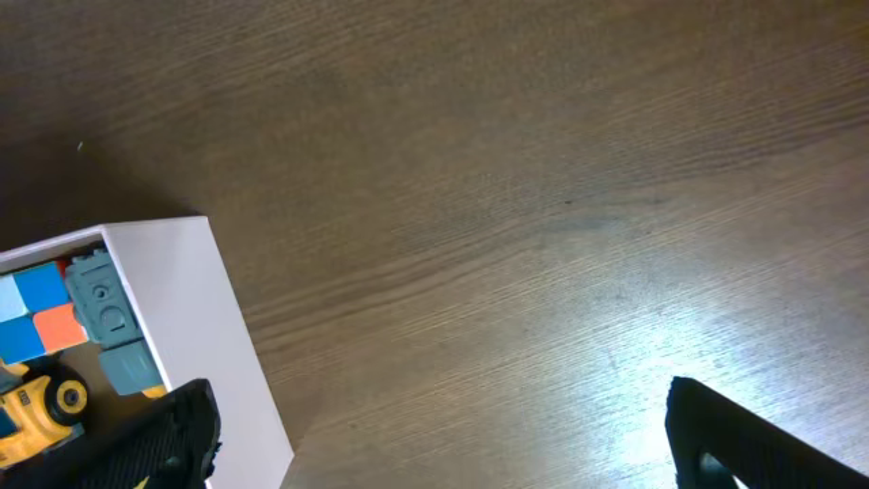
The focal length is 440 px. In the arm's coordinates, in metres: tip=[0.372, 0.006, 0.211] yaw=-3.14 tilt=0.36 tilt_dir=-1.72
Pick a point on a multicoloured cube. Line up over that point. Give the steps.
Multicoloured cube: at (41, 328)
Going straight down, the gripper lands at: (414, 268)
Error right in the picture ~ -0.217 m
Error up in the picture ~ -0.028 m
Picture right, in the arm's axes = (cos(yaw), sin(yaw)) = (cos(-3.14), sin(-3.14)) = (-1.000, -0.002)
Picture up, in the arm's axes = (-sin(yaw), cos(yaw)) = (0.002, -1.000)
Move = error right * picture right + error up * picture up = -0.217 * (-1.000, -0.002) + (-0.028) * (0.002, -1.000) = (0.217, 0.028) m
Target = tip + move = (0.372, 0.006) + (0.217, 0.028) = (0.589, 0.034) m
Length of the move = sqrt(0.217**2 + 0.028**2) = 0.219 m
Already lined up (within 0.02 m)? 0.219 >= 0.02, so no
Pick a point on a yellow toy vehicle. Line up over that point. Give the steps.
Yellow toy vehicle: at (44, 405)
Going straight down, the gripper lands at: (414, 268)
Error right in the picture ~ -0.232 m
Error up in the picture ~ -0.082 m
Picture right, in the arm's axes = (cos(yaw), sin(yaw)) = (cos(-3.14), sin(-3.14)) = (-1.000, -0.002)
Picture up, in the arm's axes = (-sin(yaw), cos(yaw)) = (0.002, -1.000)
Move = error right * picture right + error up * picture up = -0.232 * (-1.000, -0.002) + (-0.082) * (0.002, -1.000) = (0.232, 0.082) m
Target = tip + move = (0.372, 0.006) + (0.232, 0.082) = (0.604, 0.088) m
Length of the move = sqrt(0.232**2 + 0.082**2) = 0.246 m
Already lined up (within 0.02 m)? 0.246 >= 0.02, so no
